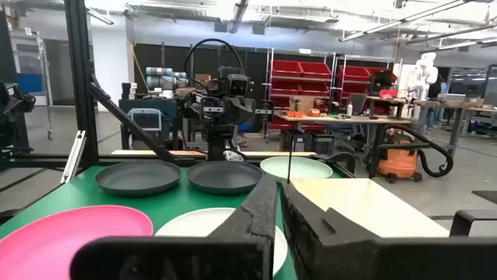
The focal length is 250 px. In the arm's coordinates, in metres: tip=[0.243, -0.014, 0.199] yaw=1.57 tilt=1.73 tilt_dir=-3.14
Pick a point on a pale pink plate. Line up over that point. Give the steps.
Pale pink plate: at (39, 249)
Going straight down, the gripper lands: below the image
Gap right in the image ≈ -0.291 m
Gap up in the image ≈ 0.198 m
Image right, in the arm's axes = (cos(yaw), sin(yaw)) = (cos(1.57), sin(1.57)) = (0.001, 1.000)
Image up, in the arm's axes = (-sin(yaw), cos(yaw)) = (-1.000, 0.001)
Move = gap right × image right + gap up × image up = -0.291 × (0.001, 1.000) + 0.198 × (-1.000, 0.001) = (-0.198, -0.291) m
Target = tip + move = (0.243, -0.014) + (-0.198, -0.291) = (0.045, -0.305) m
Length of the move = √((-0.198)² + (-0.291)²) = 0.352 m
Lined up to begin with (within 0.02 m)? 0.352 ≥ 0.02, so no
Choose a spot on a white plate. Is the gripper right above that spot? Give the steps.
White plate: at (197, 222)
Going straight down, the gripper lands: below the image
Gap right in the image ≈ -0.090 m
Gap up in the image ≈ 0.277 m
Image right, in the arm's axes = (cos(yaw), sin(yaw)) = (cos(1.57), sin(1.57)) = (0.001, 1.000)
Image up, in the arm's axes = (-sin(yaw), cos(yaw)) = (-1.000, 0.001)
Move = gap right × image right + gap up × image up = -0.090 × (0.001, 1.000) + 0.277 × (-1.000, 0.001) = (-0.277, -0.090) m
Target = tip + move = (0.243, -0.014) + (-0.277, -0.090) = (-0.034, -0.104) m
Length of the move = √((-0.277)² + (-0.090)²) = 0.291 m
Lined up (within 0.02 m)? 0.291 ≥ 0.02, so no
